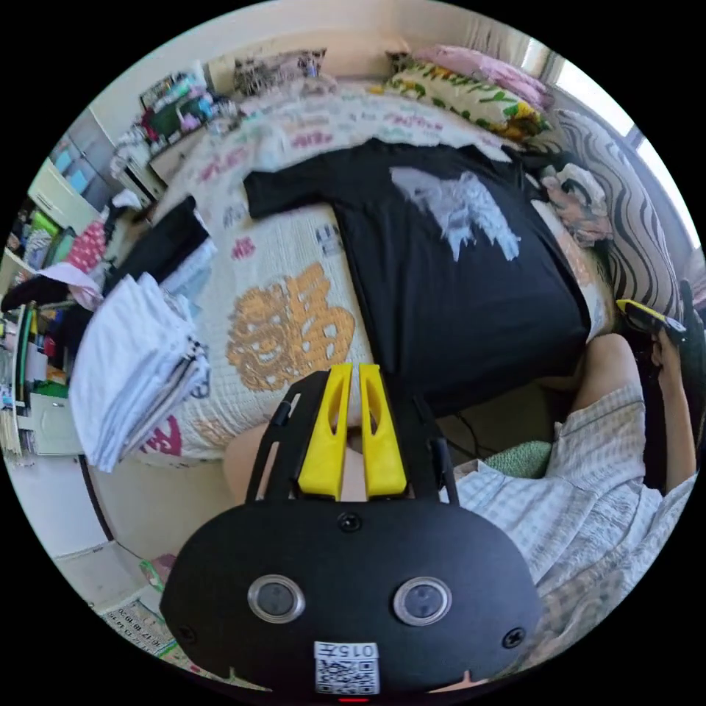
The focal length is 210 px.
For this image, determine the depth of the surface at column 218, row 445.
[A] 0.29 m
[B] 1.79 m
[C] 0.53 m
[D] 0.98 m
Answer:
A
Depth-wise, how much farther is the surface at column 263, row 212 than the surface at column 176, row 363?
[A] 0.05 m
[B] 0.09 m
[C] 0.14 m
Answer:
B
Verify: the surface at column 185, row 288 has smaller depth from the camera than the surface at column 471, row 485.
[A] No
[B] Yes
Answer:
A
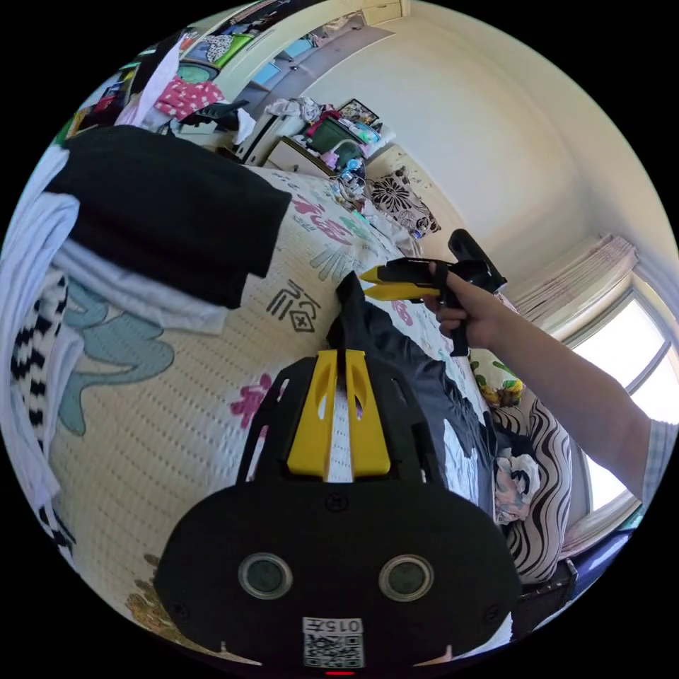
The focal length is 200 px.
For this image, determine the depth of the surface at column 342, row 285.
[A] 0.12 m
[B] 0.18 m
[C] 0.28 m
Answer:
C
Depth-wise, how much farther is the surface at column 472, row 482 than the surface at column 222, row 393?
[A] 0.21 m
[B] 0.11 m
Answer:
A
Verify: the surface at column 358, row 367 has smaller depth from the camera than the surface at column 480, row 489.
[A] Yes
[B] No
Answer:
A
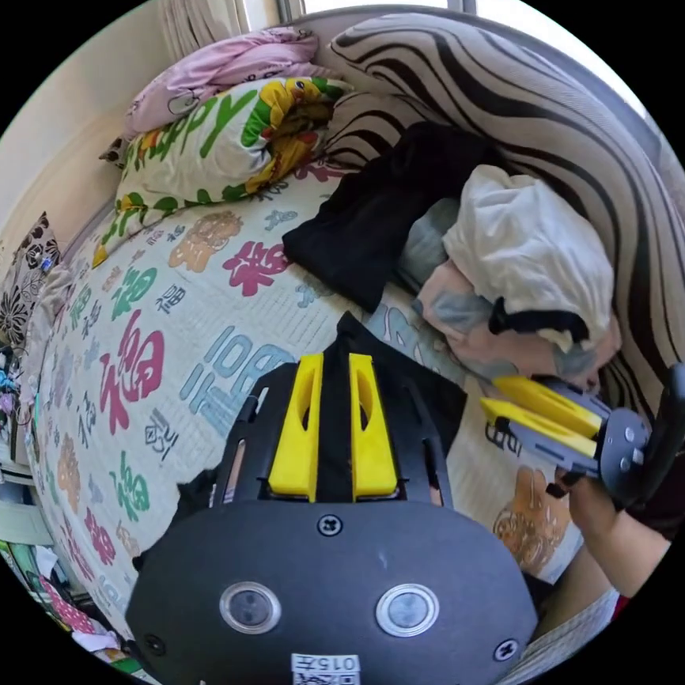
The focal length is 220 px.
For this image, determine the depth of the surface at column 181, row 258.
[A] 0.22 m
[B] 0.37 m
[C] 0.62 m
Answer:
B
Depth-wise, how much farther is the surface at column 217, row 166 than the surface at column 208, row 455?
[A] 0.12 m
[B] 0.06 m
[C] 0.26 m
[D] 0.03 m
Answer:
A
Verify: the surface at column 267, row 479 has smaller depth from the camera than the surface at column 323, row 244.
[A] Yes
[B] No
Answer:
A
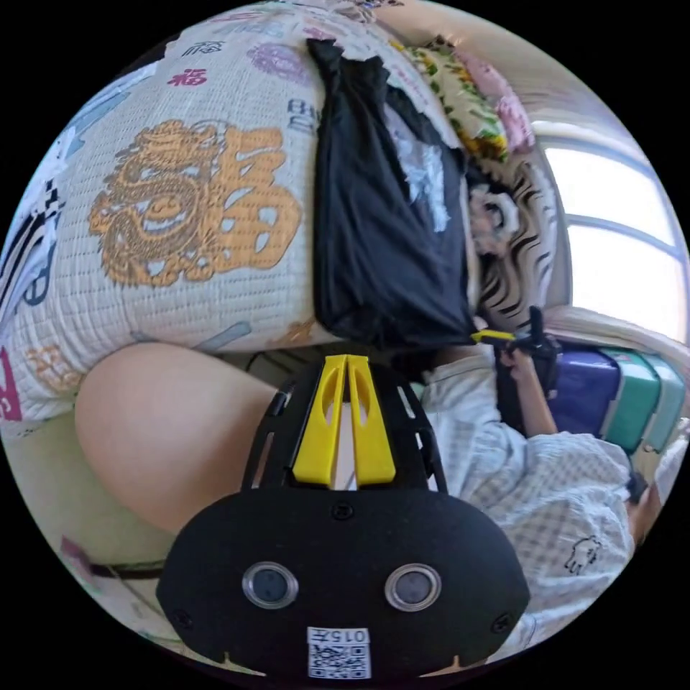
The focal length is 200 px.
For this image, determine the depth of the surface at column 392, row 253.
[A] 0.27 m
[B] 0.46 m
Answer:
A
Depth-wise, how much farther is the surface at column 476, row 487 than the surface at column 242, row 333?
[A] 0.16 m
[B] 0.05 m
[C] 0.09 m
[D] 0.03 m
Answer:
D
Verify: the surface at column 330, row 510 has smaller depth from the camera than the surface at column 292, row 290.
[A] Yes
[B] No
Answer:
A
